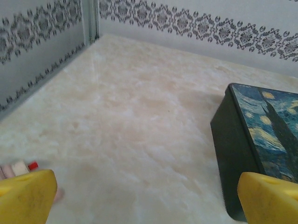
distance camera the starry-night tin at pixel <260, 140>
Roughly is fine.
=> 207 mm
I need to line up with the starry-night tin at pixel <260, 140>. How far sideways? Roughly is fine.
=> right by 129 mm
